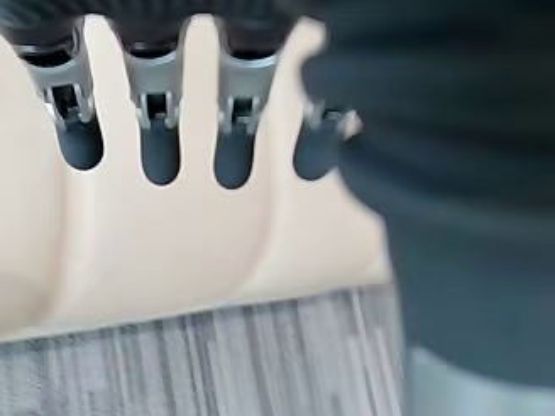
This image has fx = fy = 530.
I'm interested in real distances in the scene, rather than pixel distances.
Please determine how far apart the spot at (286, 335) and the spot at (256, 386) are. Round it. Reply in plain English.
In the real scene, the spot at (286, 335) and the spot at (256, 386) are separated by 12 cm, point to point.
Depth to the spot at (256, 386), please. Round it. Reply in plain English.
The spot at (256, 386) has a depth from the camera of 85 cm.
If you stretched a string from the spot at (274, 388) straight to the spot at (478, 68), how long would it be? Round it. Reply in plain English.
Going straight from the spot at (274, 388) to the spot at (478, 68) covers 89 cm.
